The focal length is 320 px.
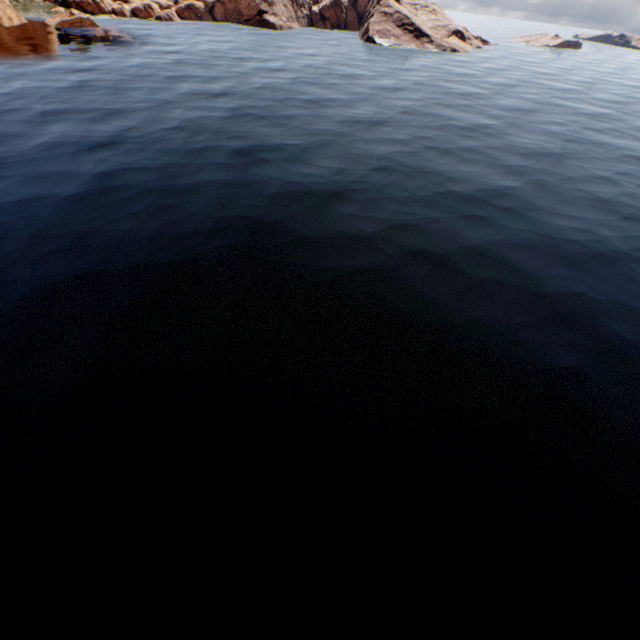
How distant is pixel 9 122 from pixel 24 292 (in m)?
25.5

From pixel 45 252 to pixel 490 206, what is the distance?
28936 millimetres

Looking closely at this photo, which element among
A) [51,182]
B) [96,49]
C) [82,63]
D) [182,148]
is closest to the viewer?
[51,182]

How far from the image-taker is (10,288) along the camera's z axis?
14.6 m

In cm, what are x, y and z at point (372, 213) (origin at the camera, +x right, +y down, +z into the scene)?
(366, -742, 2230)

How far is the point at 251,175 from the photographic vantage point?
81.8 feet

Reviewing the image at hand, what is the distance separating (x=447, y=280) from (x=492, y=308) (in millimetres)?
2738

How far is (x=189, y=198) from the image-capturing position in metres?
21.7

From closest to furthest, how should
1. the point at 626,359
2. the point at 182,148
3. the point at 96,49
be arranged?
the point at 626,359
the point at 182,148
the point at 96,49

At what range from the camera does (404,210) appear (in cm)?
2300

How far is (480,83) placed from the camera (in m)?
60.8

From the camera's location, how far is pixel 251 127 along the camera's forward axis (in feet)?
107

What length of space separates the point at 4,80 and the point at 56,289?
4192 centimetres

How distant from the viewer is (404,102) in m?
45.3

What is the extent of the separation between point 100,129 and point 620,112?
248 feet

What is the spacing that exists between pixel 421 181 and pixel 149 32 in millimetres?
81840

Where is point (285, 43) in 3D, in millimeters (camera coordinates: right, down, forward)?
(-8214, -65831, 76188)

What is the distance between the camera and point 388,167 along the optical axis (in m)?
28.2

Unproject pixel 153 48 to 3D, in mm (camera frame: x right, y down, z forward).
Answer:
(-30113, -49103, 57875)

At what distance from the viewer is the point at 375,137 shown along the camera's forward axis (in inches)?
1326

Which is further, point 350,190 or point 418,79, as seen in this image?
point 418,79

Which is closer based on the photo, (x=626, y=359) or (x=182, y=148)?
(x=626, y=359)

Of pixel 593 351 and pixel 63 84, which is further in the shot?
pixel 63 84
